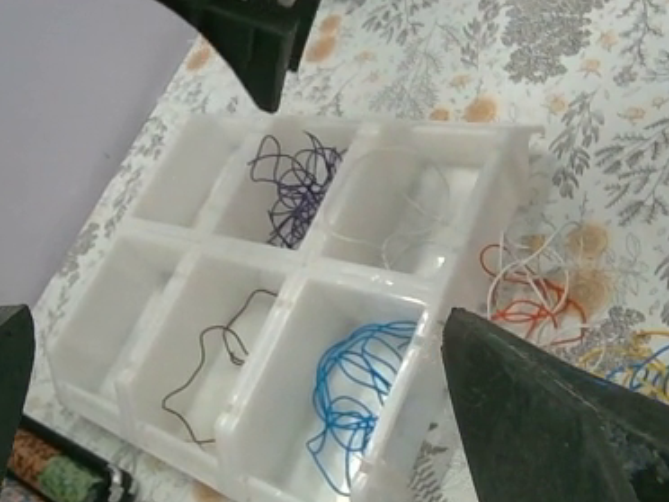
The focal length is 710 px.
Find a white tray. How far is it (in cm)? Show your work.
Location: (189, 256)
Opposite edges: (195, 476), (389, 120)
Span in the image = sqrt((389 - 195)^2 + (476 - 120)^2) = 405 px
Actual span: about 33.0 cm
Depth = focal length * actual span / span in the image = 710 * 33.0 / 405 = 57.9 cm
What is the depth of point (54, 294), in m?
0.85
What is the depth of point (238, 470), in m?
0.52
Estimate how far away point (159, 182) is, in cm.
73.4
